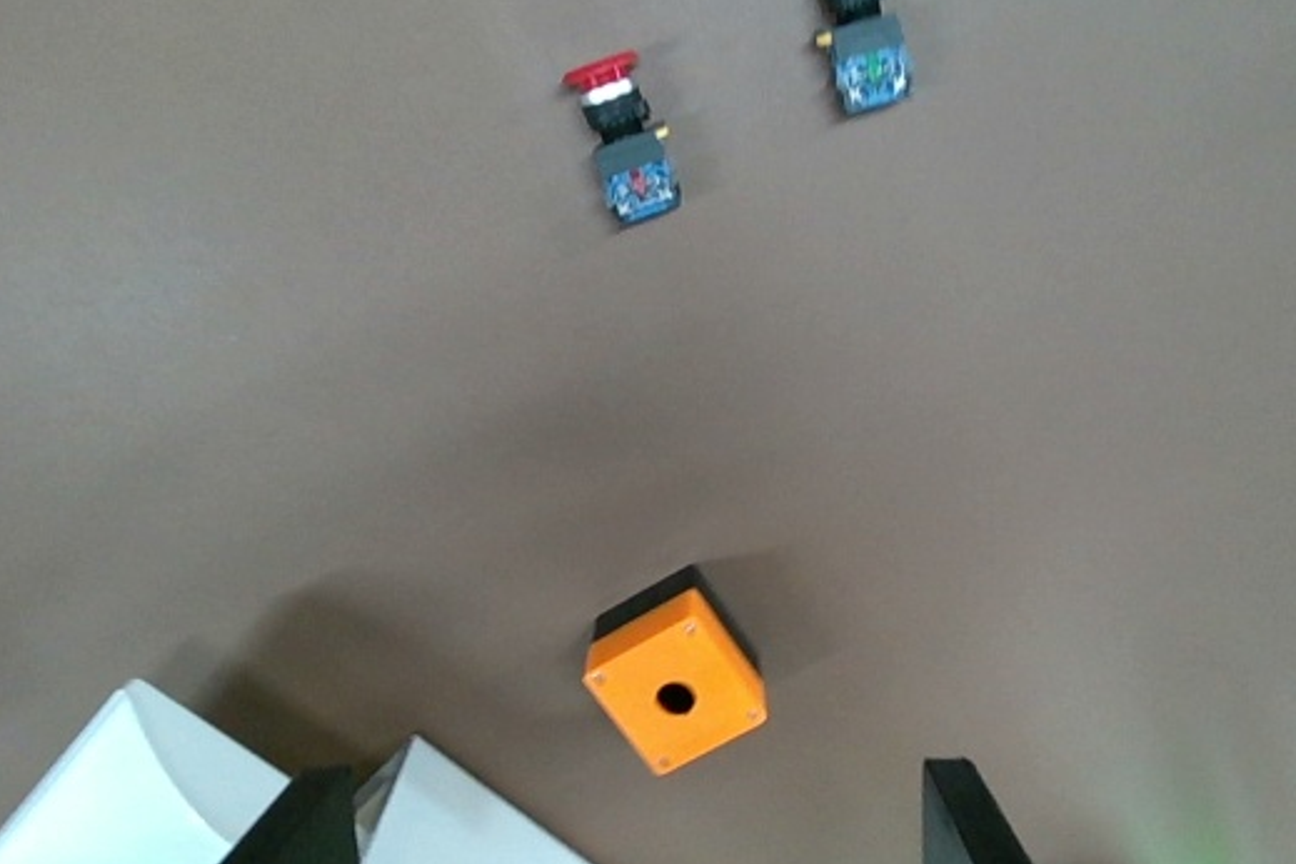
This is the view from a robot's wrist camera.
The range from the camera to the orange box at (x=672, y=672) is 52.0 centimeters.
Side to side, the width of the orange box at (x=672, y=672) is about 8.3 centimeters.
